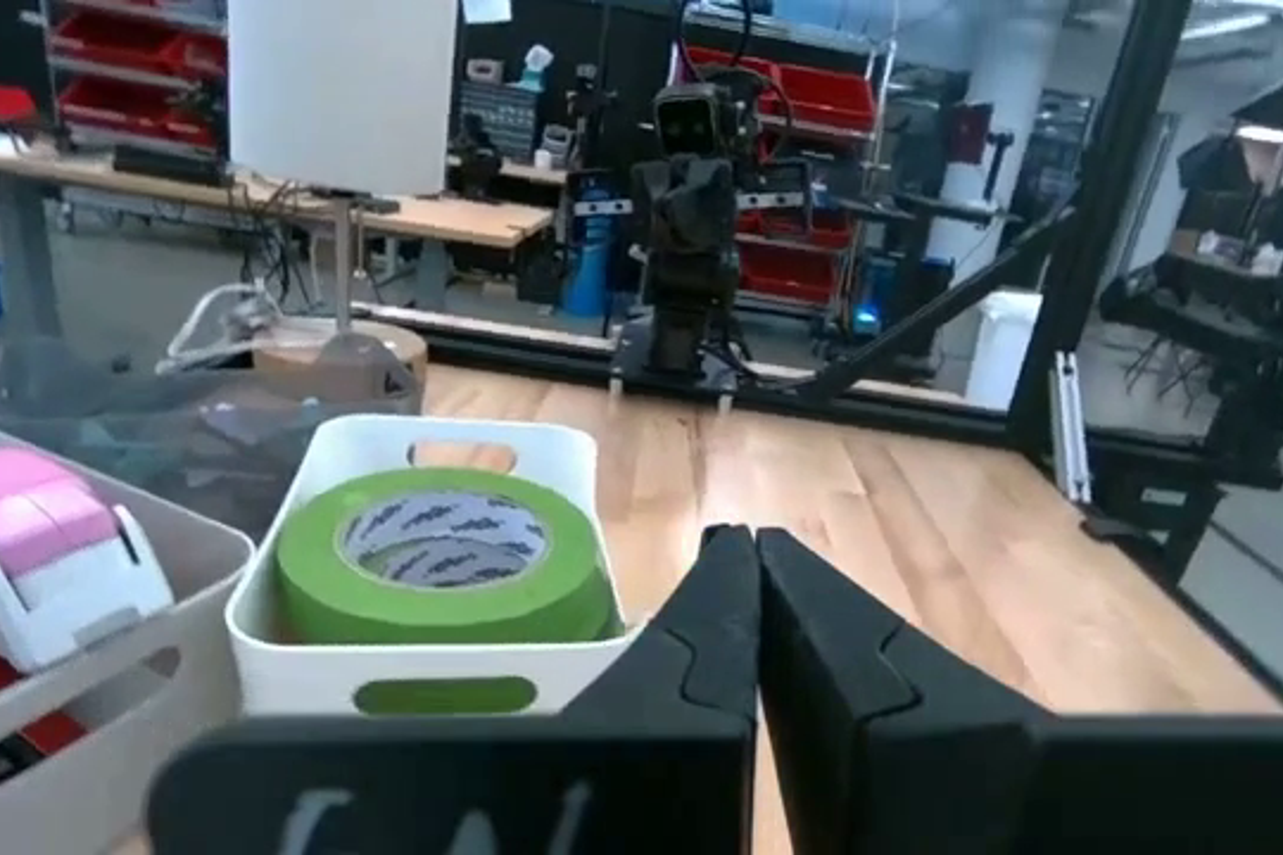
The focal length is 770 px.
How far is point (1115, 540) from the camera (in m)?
0.601
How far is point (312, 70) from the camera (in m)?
0.532
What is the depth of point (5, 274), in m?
2.494
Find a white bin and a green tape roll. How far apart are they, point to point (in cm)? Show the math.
White bin: at (67, 808), depth ≈ 22.5 cm
Green tape roll: at (431, 556), depth ≈ 34.9 cm
Offset across the image ≈ 8.6 cm
Depth offset = 34.9 - 22.5 = 12.4 cm
Straight-line distance = √(offset across the image² + depth offset²) = √(8.6² + 12.4²) = 15.1 cm
